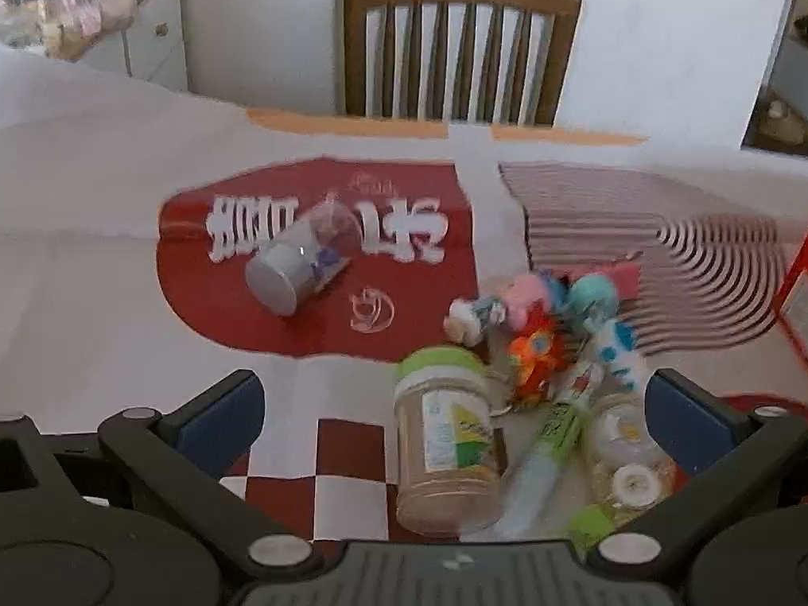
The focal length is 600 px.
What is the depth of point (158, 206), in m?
0.382
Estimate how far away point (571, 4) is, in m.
1.046
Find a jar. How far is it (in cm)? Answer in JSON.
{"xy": [446, 494], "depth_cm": 21.5}
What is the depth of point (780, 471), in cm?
7.3
